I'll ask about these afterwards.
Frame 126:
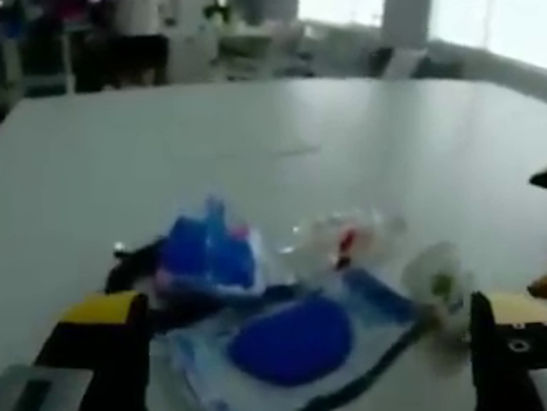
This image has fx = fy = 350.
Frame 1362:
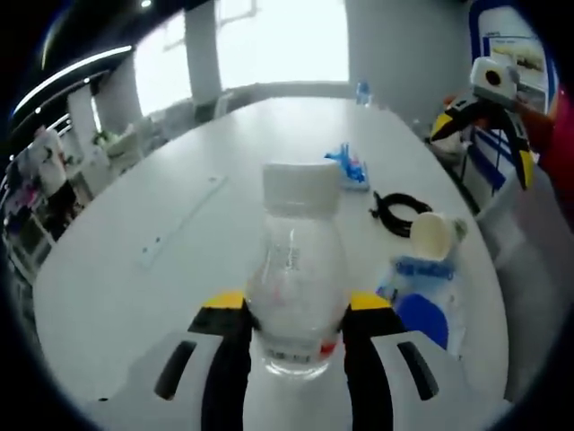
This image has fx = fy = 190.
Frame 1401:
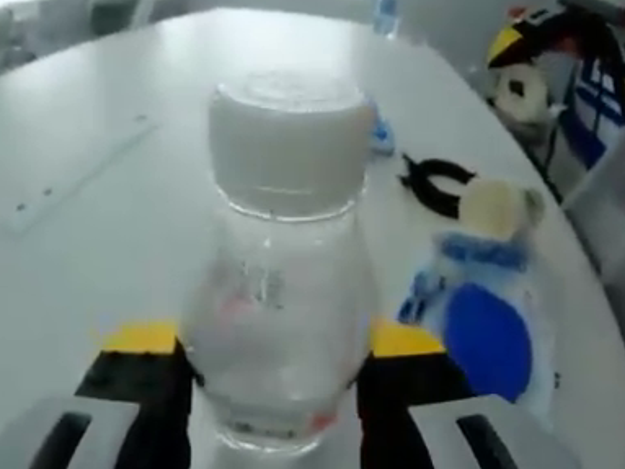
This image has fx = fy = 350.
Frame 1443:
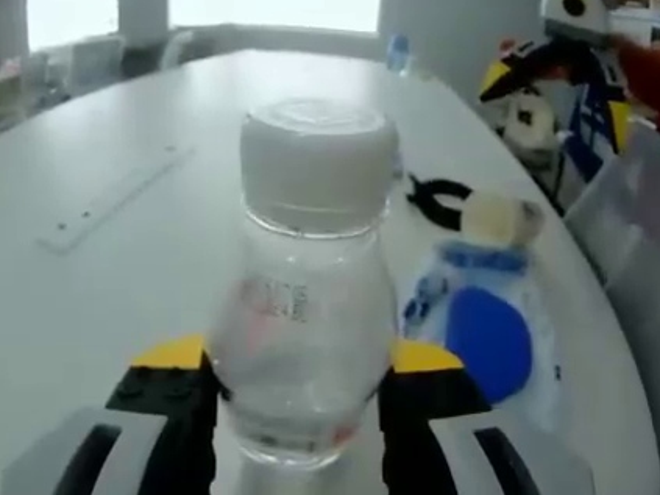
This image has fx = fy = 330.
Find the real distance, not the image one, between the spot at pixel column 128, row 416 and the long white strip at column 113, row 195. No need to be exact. 36 cm
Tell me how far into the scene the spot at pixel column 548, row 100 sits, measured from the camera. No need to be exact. 180 cm
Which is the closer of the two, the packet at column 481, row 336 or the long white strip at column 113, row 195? The packet
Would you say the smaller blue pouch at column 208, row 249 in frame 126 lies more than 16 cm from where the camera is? Yes
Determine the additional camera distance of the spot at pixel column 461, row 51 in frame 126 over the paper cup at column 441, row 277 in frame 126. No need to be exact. 202 cm
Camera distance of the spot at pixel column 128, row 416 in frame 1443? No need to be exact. 6 cm
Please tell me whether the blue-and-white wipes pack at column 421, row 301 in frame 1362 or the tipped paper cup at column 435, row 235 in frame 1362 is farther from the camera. The tipped paper cup
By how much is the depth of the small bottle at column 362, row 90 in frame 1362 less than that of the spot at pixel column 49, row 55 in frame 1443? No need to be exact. 24 cm
